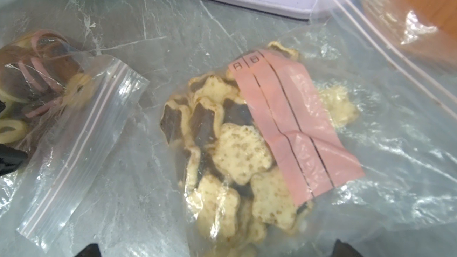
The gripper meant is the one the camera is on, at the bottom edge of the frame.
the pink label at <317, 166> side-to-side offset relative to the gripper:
Right 4.8 cm.
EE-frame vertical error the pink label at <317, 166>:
Up 1.8 cm.
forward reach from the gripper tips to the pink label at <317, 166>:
3.3 cm.
